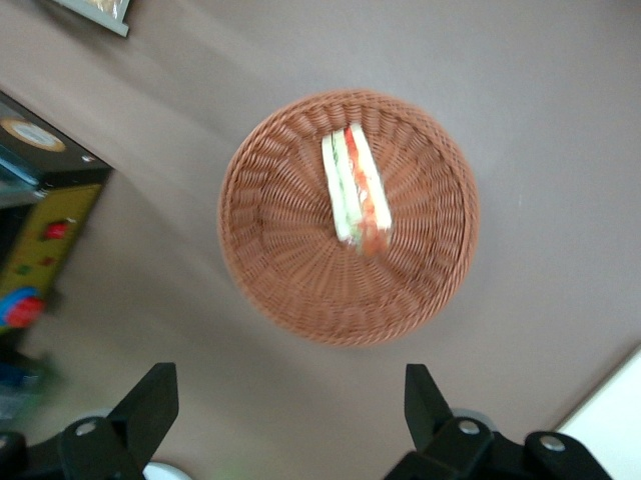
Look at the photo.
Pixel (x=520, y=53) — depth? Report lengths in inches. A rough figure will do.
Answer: 17 in
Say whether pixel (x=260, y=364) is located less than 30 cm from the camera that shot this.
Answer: nope
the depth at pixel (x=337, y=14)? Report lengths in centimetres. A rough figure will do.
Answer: 44 cm
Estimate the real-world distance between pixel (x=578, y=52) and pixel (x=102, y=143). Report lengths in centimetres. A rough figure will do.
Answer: 57 cm
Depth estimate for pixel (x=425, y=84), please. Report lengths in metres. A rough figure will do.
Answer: 0.45 m
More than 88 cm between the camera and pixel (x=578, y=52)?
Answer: nope
